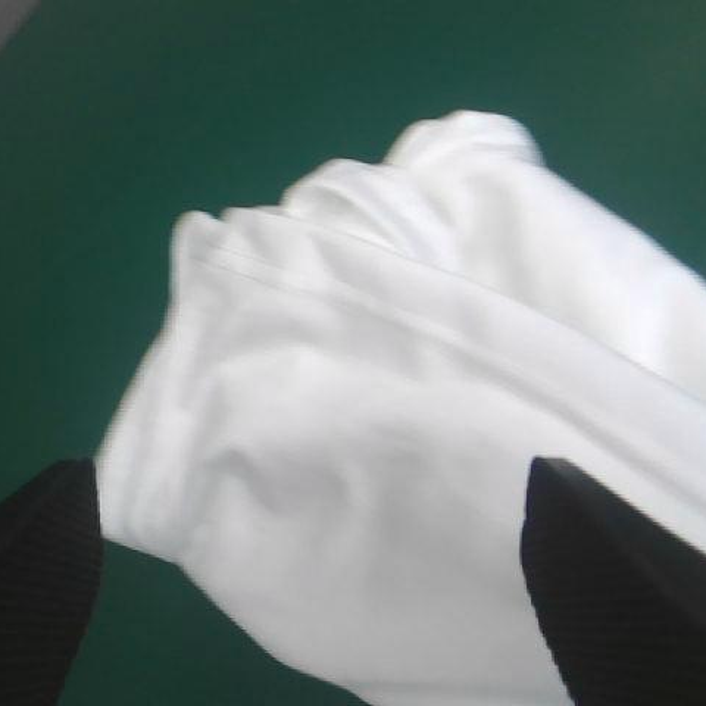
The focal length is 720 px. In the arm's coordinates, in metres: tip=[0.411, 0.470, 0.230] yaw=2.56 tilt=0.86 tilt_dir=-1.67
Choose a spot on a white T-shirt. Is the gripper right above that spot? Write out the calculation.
White T-shirt: pixel (418, 441)
Spot straight below the gripper: (497, 557)
Gap right in the image ~ -0.024 m
Gap up in the image ~ 0.038 m
Image right, in the arm's axes = (cos(yaw), sin(yaw)) = (cos(2.56), sin(2.56)) = (-0.836, 0.549)
Image up, in the arm's axes = (-sin(yaw), cos(yaw)) = (-0.549, -0.836)
Move = gap right * image right + gap up * image up = -0.024 * (-0.836, 0.549) + 0.038 * (-0.549, -0.836) = (-0.001, -0.045) m
Target = tip + move = (0.411, 0.470) + (-0.001, -0.045) = (0.410, 0.425) m
Length of the move = sqrt((-0.001)**2 + (-0.045)**2) = 0.045 m
Lined up (within 0.02 m)? 0.045 >= 0.02, so no
